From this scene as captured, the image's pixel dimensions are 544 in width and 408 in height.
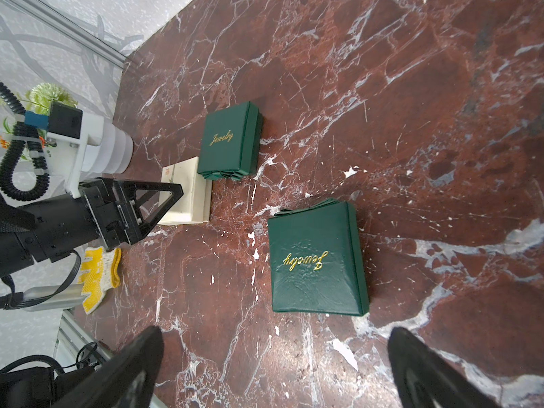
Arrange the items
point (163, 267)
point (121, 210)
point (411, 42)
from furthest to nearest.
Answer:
1. point (163, 267)
2. point (121, 210)
3. point (411, 42)

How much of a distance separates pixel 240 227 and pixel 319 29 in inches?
10.09

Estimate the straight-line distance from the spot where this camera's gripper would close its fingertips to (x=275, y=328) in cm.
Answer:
17.6

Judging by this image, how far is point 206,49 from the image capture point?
1.431 ft

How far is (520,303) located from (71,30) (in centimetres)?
100.9

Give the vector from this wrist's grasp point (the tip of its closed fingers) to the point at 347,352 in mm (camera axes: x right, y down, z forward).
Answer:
(68, 74, 113)

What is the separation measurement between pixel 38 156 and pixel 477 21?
1.398ft

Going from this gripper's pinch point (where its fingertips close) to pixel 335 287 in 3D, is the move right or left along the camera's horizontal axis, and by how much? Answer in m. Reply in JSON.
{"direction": "right", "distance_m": 0.051}

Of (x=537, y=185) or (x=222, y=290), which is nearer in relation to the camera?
(x=537, y=185)

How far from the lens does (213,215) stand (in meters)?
0.35

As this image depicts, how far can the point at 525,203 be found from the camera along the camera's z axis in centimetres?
15.8

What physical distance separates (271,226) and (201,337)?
0.20 metres

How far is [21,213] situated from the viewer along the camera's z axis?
21.5 cm

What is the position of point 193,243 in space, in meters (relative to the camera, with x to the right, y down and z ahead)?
(-0.124, 0.058, 0.361)

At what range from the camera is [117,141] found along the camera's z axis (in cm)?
52.1

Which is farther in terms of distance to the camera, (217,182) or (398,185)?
(217,182)

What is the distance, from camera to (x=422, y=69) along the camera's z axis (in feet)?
0.69

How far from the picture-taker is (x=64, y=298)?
0.53 metres

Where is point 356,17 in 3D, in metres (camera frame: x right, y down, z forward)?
(0.096, -0.197, 0.260)

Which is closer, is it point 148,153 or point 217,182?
point 217,182

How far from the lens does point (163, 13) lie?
0.58 meters

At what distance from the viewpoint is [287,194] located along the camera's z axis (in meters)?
0.27

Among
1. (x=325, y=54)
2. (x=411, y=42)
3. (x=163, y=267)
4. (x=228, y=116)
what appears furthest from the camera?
(x=163, y=267)

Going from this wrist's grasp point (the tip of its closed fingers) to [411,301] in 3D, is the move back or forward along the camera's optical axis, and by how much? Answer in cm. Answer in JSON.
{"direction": "forward", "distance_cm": 9.2}

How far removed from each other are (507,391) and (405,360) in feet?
0.45

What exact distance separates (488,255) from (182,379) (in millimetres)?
381

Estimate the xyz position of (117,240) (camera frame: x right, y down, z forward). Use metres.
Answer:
(-0.174, 0.038, 0.259)
